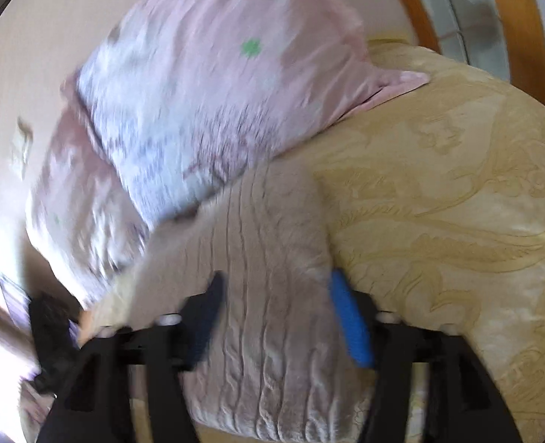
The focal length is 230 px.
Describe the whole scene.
A plain greyish-brown cushion leans against pink pillows with a leafy print, all resting on a yellowish-tan cover with a swirling pattern. Dark, out-of-focus gripper parts, one with a bit of blue, reach in from the bottom of the view. Something brown, perhaps wooden, is partly visible at the top right.
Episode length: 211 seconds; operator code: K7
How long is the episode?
211 seconds
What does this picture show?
It shows a greyish-brown cushion and pink patterned pillows on a yellowish patterned bedspread, with blurry dark gripper parts in the foreground.
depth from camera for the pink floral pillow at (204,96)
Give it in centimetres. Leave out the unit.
22.2
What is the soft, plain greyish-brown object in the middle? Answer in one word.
Cushion
